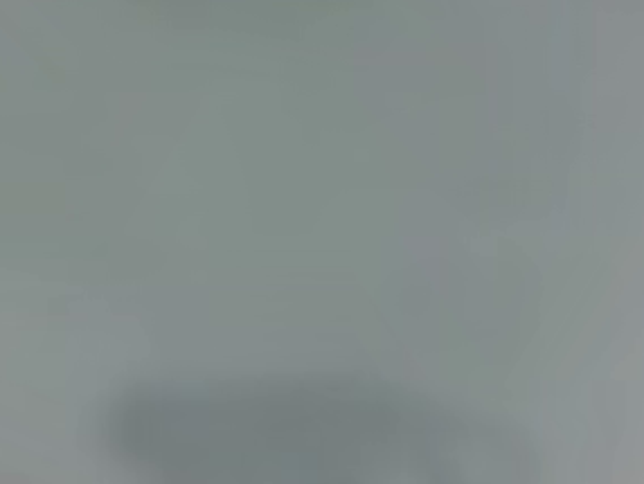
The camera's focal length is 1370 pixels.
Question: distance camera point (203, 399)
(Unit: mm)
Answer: 448 millimeters

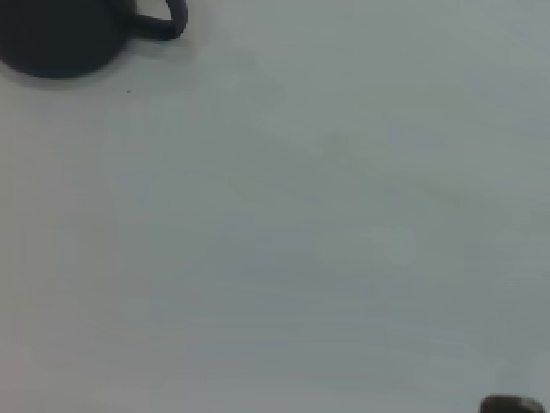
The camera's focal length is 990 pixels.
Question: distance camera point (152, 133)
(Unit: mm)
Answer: 579 millimeters

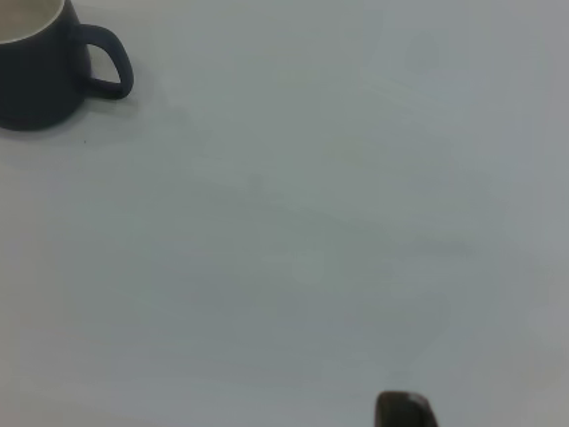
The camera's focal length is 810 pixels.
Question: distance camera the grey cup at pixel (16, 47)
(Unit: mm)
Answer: 517 millimeters

